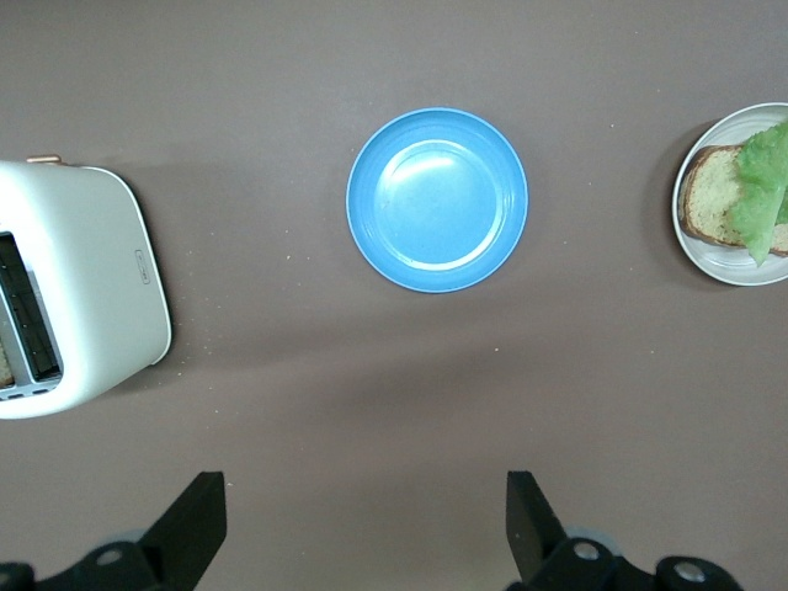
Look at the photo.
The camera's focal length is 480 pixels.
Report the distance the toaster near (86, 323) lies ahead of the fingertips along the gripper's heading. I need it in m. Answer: about 0.253 m
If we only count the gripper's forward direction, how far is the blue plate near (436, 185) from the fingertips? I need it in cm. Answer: about 38.4 cm
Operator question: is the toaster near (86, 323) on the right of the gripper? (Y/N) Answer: N
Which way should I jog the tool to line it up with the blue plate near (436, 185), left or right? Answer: right
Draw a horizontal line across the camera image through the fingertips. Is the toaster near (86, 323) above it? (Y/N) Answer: Y
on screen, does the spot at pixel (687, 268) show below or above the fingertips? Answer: above
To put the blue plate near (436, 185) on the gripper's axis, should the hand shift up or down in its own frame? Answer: up
